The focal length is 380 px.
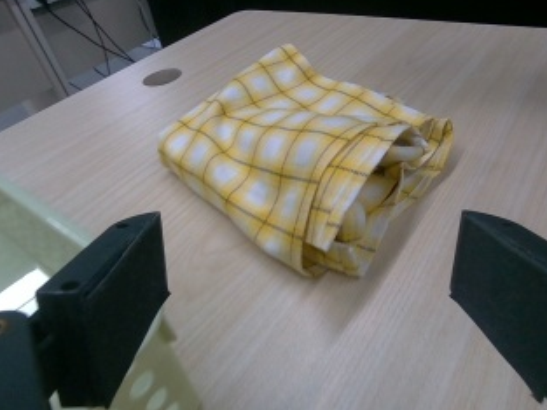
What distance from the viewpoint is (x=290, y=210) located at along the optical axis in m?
0.210

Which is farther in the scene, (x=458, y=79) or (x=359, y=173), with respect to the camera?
(x=458, y=79)

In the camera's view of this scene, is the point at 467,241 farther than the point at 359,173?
No

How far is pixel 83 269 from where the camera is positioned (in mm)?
70

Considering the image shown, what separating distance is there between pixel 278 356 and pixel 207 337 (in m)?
0.039

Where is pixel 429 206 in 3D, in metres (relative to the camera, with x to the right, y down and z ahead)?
(0.100, 0.001, 0.241)

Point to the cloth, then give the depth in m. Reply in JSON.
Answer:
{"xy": [303, 156], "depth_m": 0.214}

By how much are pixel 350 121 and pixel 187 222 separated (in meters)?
0.128

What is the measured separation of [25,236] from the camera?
0.215 meters

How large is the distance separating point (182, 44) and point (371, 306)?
506 millimetres

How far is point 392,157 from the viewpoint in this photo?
23.0 centimetres

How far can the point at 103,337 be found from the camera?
69 mm

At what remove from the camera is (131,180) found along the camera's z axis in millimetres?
314

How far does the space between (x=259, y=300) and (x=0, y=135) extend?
38.3 cm

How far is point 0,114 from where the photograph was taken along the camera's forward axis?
1.606 metres

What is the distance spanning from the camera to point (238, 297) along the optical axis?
0.211 meters

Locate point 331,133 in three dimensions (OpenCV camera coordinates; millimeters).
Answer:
(32, -40, 211)

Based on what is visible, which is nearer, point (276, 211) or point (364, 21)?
point (276, 211)
